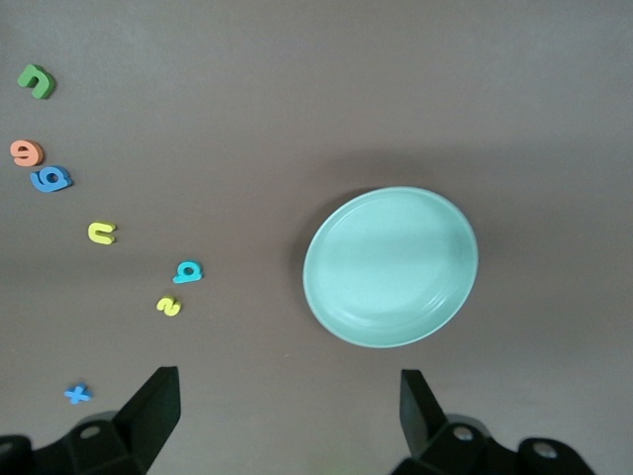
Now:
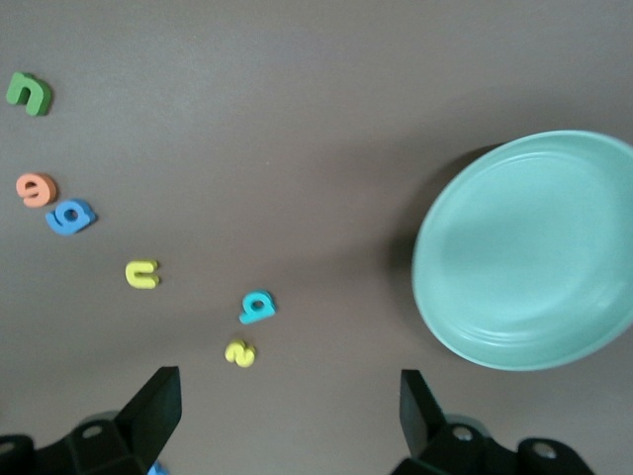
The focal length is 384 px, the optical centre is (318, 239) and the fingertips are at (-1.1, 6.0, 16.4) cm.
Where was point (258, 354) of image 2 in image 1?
[183, 308]
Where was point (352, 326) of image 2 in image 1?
[257, 297]
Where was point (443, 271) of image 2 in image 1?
[327, 269]
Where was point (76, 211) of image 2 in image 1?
[57, 175]
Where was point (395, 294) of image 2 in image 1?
[291, 279]
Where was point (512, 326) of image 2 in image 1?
[373, 315]
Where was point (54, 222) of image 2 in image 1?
[37, 180]
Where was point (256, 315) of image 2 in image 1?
[186, 278]
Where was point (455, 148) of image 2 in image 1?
[344, 184]
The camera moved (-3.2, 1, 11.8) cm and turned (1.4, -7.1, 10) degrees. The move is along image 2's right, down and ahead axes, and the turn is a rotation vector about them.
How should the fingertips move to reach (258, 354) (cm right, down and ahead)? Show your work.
In image 1: (183, 308)
Lens distortion: small
With the camera's turn undone = (183, 308) rotated by (-1.4, 7.1, -10) degrees = (248, 333)
Parallax in y = 333 - 354 = -21 px
Pixels from centre = 333 - 239 = 94 px
Depth = (focal length · move down - pixels from centre · move ahead) / parallax = (384 · 1 - 94 · 11.8) / (-21) = (384 - 1109.2) / (-21) = -725.2 / (-21) = 34.5 cm
Right of the camera ≈ -5.5 cm
Down from the camera ≈ 10.5 cm
From the fingertips = (right, down, depth) - fingertips = (-5.5, 10.5, 34.5) - (-1.1, 6.0, 16.4) = (-4.4, 4.5, 18.1) cm
Between the fingers? no
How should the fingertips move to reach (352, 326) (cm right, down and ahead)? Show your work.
In image 1: (257, 297)
Lens distortion: small
With the camera's turn undone = (257, 297) rotated by (-1.4, 7.1, -10) degrees = (316, 312)
Parallax in x = 316 - 352 = -36 px
Pixels from centre = 316 - 318 = -2 px
Depth = (focal length · move right - pixels from centre · move ahead) / parallax = (384 · (-3.2) - (-2) · 11.8) / (-36) = (-1228.8 - (-23.6)) / (-36) = -1205.2 / (-36) = 33.5 cm
Right of the camera = (x - centre x) · depth / focal length = (352 - 318) · 33.5 / 384 = 3.0 cm
Down from the camera = (y - centre y) · depth / focal length = (326 - 239) · 33.5 / 384 = 7.6 cm
From the fingertips = (right, down, depth) - fingertips = (3.0, 7.6, 33.5) - (-1.1, 6.0, 16.4) = (4.1, 1.6, 17.1) cm
Between the fingers? no
